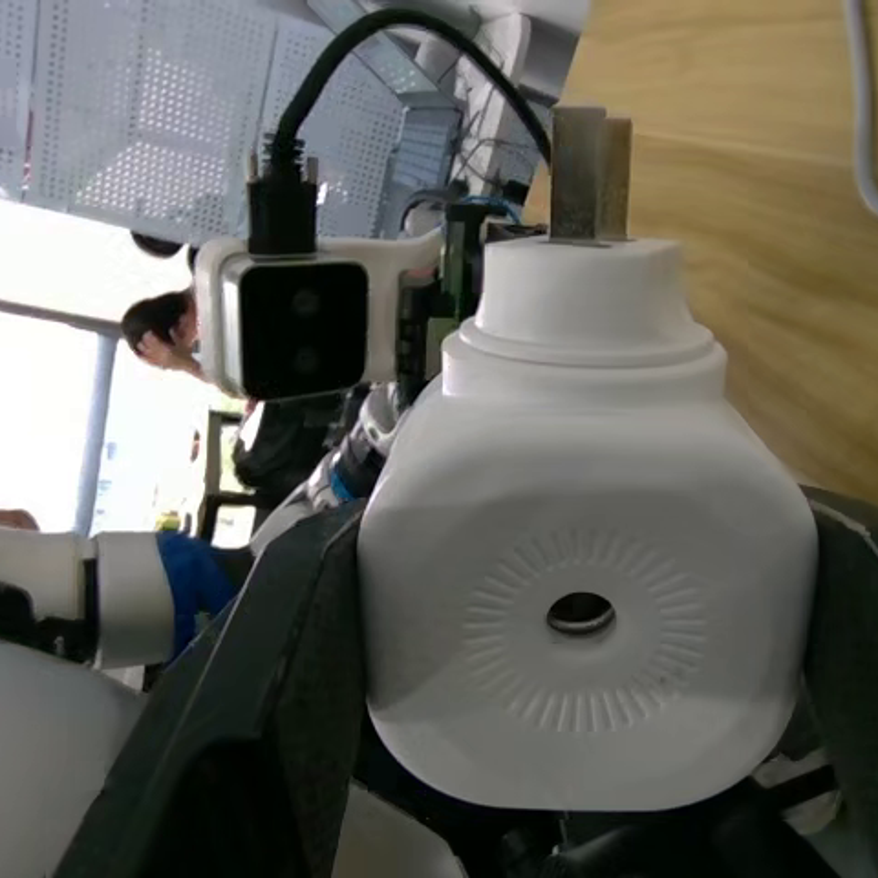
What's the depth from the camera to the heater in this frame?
4 inches
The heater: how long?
4 inches
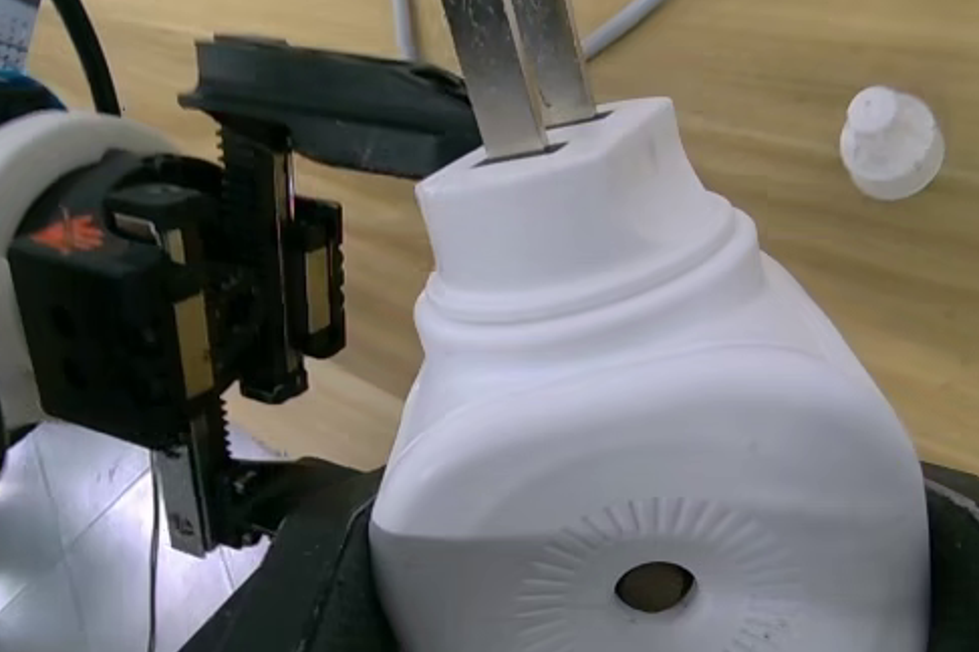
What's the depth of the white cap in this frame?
9 inches
